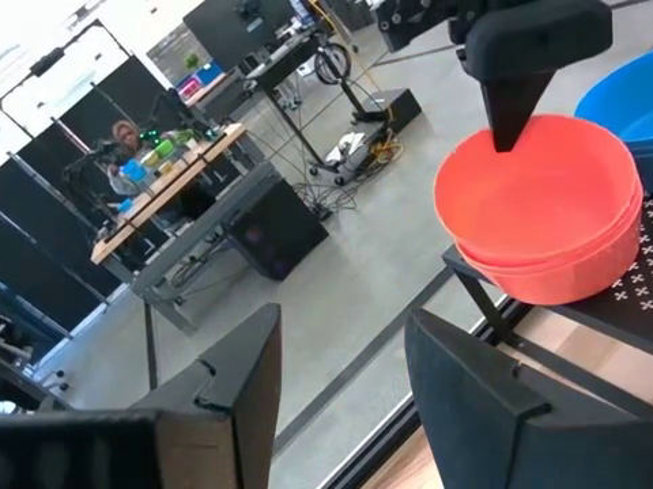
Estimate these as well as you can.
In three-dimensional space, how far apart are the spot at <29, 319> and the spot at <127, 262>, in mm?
2070
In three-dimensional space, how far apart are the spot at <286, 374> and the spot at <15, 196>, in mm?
3300
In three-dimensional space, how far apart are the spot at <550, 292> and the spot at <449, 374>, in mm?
245
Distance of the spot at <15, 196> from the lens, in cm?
380.1
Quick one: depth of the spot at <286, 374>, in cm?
205.2
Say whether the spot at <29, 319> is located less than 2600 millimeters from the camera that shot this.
Nope
